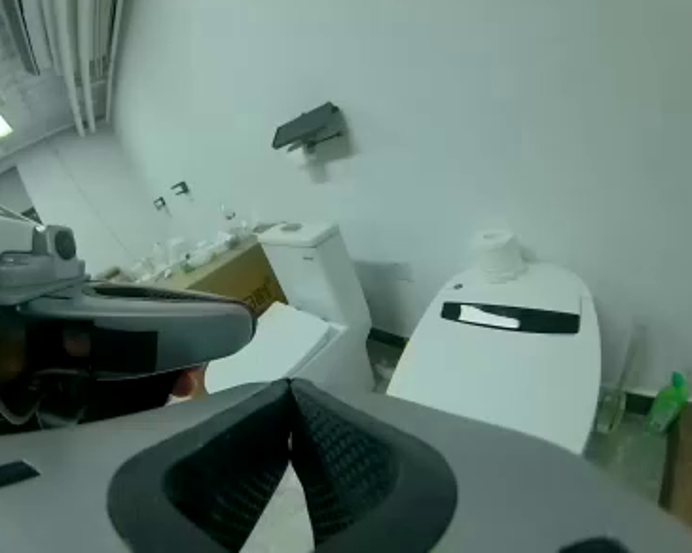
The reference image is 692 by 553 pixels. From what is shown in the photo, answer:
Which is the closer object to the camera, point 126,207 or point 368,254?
point 368,254

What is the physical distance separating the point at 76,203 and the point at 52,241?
430.2 centimetres

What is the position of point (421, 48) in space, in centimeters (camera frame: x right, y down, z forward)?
(20.5, -53.8, 56.7)

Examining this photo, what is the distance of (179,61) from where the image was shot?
1136 millimetres

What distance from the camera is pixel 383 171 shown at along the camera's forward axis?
2.796ft

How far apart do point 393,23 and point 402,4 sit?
0.053 metres

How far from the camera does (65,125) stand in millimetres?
2261

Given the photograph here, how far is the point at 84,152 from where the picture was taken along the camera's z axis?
2.592 m

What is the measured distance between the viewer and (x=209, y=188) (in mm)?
1739

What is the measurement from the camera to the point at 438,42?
0.537 meters

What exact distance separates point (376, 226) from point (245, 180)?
809mm

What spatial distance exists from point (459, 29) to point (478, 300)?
61.2 centimetres

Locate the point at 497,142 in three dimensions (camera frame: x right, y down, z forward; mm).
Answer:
(365, -300, 606)

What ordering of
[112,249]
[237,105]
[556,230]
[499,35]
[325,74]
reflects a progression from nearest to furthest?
[499,35] → [556,230] → [325,74] → [237,105] → [112,249]

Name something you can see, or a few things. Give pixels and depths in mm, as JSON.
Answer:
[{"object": "toilet", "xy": [512, 343], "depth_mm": 552}]

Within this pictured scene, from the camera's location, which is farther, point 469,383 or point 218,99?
point 218,99

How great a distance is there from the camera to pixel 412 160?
772mm

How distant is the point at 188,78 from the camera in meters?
1.182
